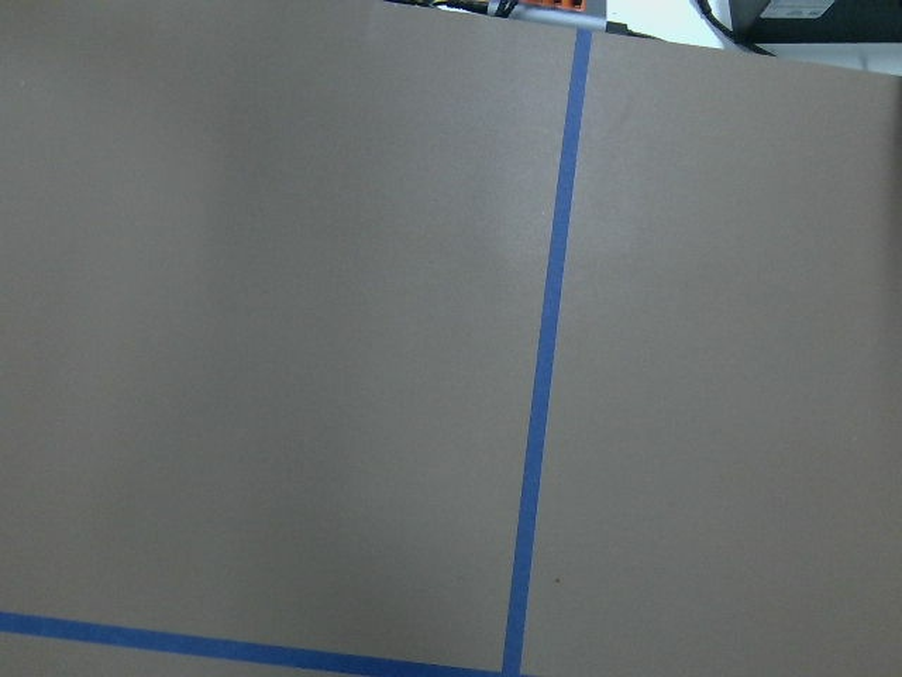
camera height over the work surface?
15.1 inches

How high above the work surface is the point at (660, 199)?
0.0 inches

